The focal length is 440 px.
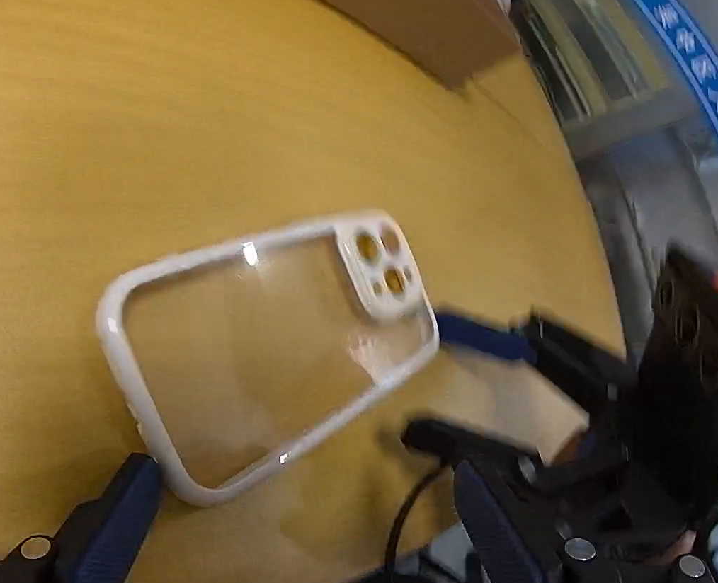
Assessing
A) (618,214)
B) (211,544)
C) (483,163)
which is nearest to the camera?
(211,544)

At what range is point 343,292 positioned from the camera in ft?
0.568

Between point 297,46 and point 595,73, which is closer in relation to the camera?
point 297,46

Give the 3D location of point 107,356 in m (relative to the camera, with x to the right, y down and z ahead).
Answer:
(-0.065, 0.016, 0.099)

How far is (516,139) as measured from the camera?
467 mm

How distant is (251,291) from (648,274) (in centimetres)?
86.8

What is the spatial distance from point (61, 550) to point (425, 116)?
1.023ft

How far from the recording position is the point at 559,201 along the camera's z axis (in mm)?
539

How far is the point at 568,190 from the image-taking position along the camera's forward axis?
618mm

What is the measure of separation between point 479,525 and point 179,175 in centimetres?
13.8

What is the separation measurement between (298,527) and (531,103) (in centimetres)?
71.6

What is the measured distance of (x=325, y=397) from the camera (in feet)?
0.498

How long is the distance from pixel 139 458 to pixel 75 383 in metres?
0.027

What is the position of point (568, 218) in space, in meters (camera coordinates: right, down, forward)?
(0.289, -0.104, 0.546)

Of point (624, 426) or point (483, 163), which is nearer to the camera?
point (624, 426)

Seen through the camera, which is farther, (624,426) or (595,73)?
(595,73)

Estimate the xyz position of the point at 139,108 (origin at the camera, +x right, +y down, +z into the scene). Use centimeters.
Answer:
(-7.5, -6.7, 13.1)

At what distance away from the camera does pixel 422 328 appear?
20.4 centimetres

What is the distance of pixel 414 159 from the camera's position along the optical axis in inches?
10.14

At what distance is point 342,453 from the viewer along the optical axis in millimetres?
154

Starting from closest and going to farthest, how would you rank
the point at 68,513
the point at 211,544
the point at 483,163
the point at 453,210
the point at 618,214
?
the point at 68,513 → the point at 211,544 → the point at 453,210 → the point at 483,163 → the point at 618,214

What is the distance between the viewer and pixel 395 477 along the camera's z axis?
17.1 cm

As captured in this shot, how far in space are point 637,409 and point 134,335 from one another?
213 mm
